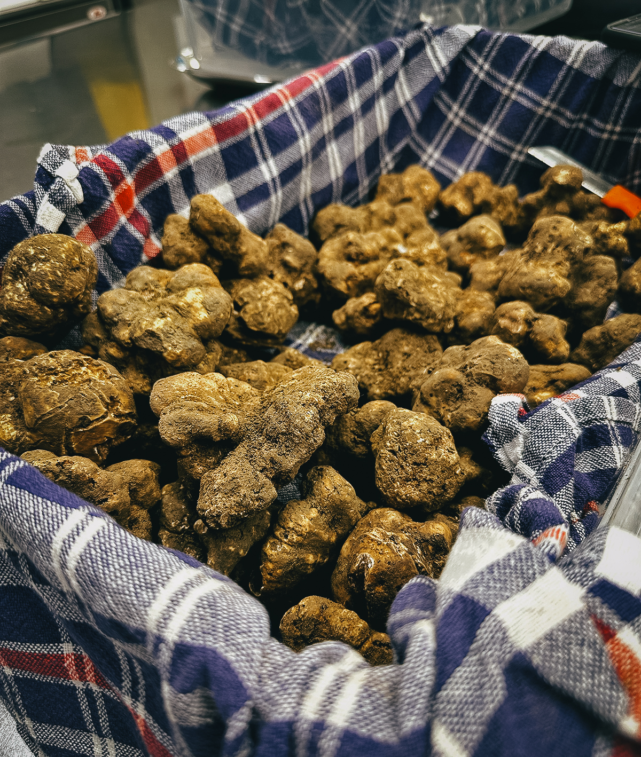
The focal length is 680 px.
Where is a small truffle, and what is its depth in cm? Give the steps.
Pixel: (310, 530)
Edges: (264, 594), (345, 481)
Span in pixels = √((345 - 264)² + (594 - 481)²) = 139 px
Physical span ≈ 5.3 cm
Distance from the camera = focal length × physical span / span in pixels = 680 × 5.3 / 139 = 25.9 cm
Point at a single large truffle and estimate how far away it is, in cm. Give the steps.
Pixel: (275, 444)
Edges: (205, 521), (338, 373)
Span in pixels = √((338 - 205)² + (521 - 373)²) = 199 px
Physical span ≈ 7.5 cm
Distance from the camera = focal length × physical span / span in pixels = 680 × 7.5 / 199 = 25.6 cm
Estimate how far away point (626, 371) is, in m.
0.285
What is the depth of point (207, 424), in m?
0.252
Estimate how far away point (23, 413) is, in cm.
26.3
